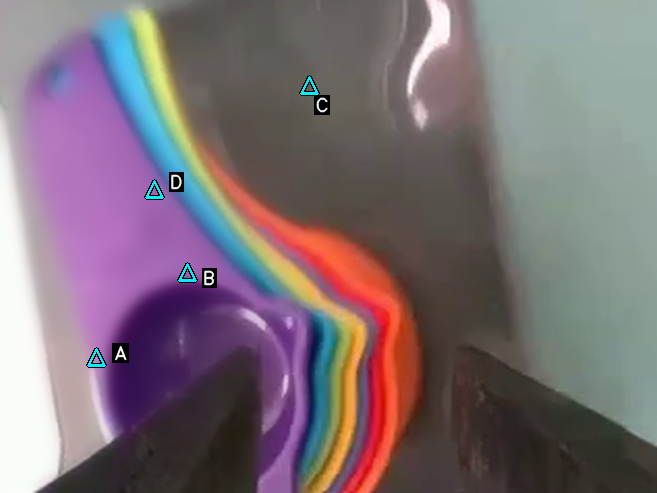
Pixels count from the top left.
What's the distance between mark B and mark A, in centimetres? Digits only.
3.2
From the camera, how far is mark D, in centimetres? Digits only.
15.2
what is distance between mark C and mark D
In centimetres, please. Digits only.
8.4
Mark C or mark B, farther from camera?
mark C
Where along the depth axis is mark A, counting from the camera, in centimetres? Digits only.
15.6
